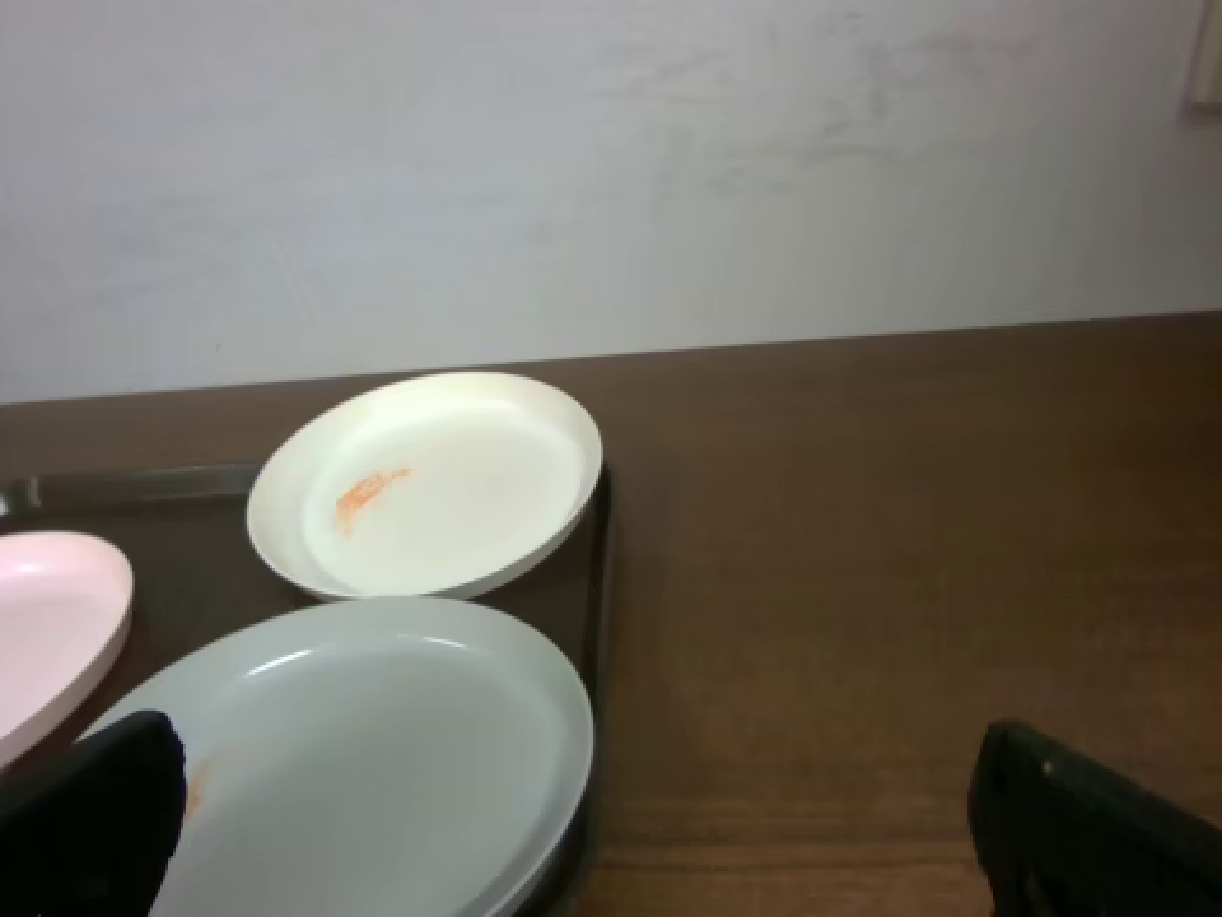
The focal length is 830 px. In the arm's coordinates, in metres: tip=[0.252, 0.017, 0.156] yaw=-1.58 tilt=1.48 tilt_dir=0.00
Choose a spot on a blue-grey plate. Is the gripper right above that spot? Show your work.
Blue-grey plate: pixel (339, 750)
Spot straight below the gripper: below the image
Error right in the image ≈ -0.110 m
Error up in the image ≈ 0.155 m
Image right, in the arm's axes = (cos(yaw), sin(yaw)) = (cos(-1.58), sin(-1.58)) = (-0.009, -1.000)
Image up, in the arm's axes = (-sin(yaw), cos(yaw)) = (1.000, -0.009)
Move = error right * image right + error up * image up = -0.110 * (-0.009, -1.000) + 0.155 * (1.000, -0.009) = (0.156, 0.109) m
Target = tip + move = (0.252, 0.017) + (0.156, 0.109) = (0.408, 0.126) m
Length of the move = sqrt(0.156^2 + 0.109^2) = 0.190 m
Lined up (within 0.02 m)? 0.190 >= 0.02, so no
